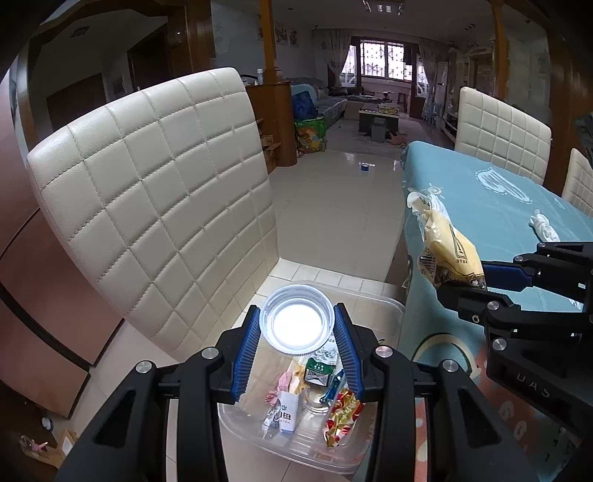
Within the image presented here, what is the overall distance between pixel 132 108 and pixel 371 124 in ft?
10.58

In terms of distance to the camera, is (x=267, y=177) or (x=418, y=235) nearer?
(x=418, y=235)

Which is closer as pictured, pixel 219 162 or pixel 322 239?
pixel 219 162

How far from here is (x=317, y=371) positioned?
13.61 inches

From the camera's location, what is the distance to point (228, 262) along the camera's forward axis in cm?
44.1

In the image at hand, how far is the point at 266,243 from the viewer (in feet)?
1.80

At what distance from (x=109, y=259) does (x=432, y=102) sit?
5.96m

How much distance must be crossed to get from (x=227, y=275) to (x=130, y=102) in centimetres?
36.8

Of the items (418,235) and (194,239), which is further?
(194,239)

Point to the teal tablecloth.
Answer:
[493,208]

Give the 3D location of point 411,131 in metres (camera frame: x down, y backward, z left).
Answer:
(-2.143, -3.278, -2.058)

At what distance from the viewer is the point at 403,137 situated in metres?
2.78

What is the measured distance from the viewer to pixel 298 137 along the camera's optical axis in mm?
2356

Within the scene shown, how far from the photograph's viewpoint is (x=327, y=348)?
40.2 cm

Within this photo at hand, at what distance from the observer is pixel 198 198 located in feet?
1.10

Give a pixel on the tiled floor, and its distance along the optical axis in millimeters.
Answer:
(334, 208), 1642 millimeters

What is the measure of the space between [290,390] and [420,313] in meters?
0.30

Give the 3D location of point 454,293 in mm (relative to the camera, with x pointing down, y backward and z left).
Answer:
(25, -114, -97)

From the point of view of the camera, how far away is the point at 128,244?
0.764 feet
